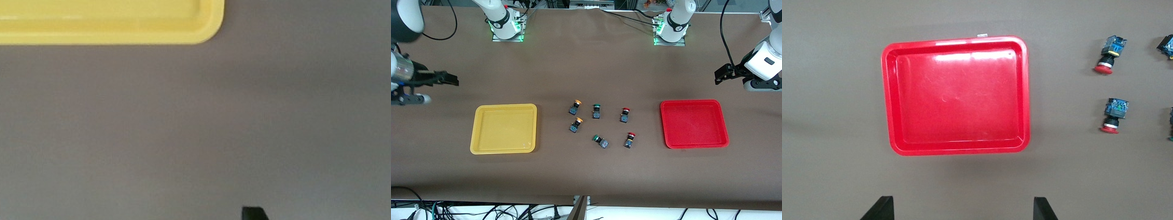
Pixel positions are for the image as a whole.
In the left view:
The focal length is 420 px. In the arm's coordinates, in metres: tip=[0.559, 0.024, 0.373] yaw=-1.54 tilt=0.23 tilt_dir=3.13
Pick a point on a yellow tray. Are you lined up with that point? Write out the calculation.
Yellow tray: at (72, 34)
Spot straight below the gripper: (140, 7)
Offset right in the picture ≈ -0.082 m
Offset up in the picture ≈ -0.026 m
Picture right, in the arm's axes = (cos(yaw), sin(yaw)) = (cos(-1.54), sin(-1.54)) = (0.031, -1.000)
Picture up, in the arm's axes = (-sin(yaw), cos(yaw)) = (1.000, 0.031)
Move = offset right × picture right + offset up × picture up = -0.082 × (0.031, -1.000) + (-0.026) × (1.000, 0.031) = (-0.029, 0.081) m
Goal = tip + move = (0.559, 0.024) + (-0.029, 0.081) = (0.530, 0.105) m
Distance to move = √((-0.029)² + 0.081²) = 0.086 m
Lined up (within 0.02 m)? 0.086 ≥ 0.02, so no
